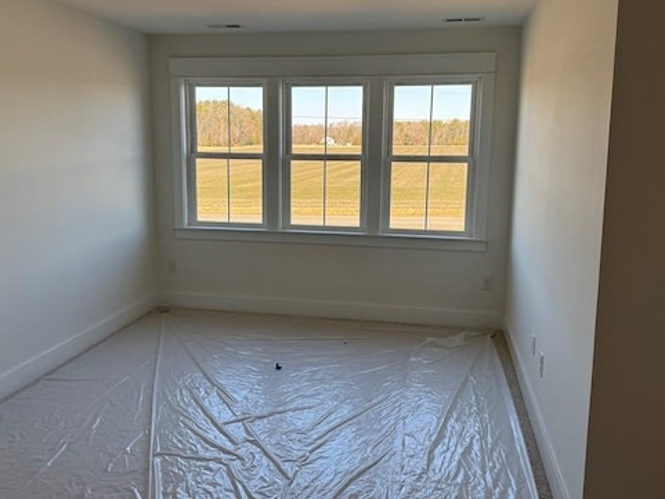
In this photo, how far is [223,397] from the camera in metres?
3.24

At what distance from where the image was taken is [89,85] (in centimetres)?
374

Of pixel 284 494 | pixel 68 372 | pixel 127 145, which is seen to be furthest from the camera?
pixel 127 145

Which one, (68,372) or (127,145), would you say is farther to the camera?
(127,145)

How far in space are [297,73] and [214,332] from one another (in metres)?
2.12

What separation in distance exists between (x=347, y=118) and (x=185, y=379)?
234cm

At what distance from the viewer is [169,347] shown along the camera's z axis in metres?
3.96

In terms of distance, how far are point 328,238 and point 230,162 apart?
3.48 feet

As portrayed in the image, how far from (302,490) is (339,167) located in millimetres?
2704

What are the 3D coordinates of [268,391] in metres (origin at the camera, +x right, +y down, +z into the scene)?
(-0.38, 0.84, 3.34)

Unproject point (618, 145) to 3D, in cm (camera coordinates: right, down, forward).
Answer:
(91, -33, 179)

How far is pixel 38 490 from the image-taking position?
2390 millimetres

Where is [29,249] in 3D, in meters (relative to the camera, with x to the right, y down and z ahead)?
(-1.82, 0.00, 3.30)

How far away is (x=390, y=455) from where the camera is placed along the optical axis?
271cm

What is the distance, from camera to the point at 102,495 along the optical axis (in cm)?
236

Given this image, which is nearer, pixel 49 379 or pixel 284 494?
pixel 284 494

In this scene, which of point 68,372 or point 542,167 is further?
point 68,372

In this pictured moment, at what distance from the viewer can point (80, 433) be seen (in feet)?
9.33

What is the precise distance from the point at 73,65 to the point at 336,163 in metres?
2.05

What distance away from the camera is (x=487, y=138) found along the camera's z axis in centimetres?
424

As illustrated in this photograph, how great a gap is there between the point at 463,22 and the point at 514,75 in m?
0.55

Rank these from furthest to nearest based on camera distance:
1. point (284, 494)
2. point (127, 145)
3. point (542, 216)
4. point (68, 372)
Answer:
point (127, 145) → point (68, 372) → point (542, 216) → point (284, 494)

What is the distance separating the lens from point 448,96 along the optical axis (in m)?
4.28
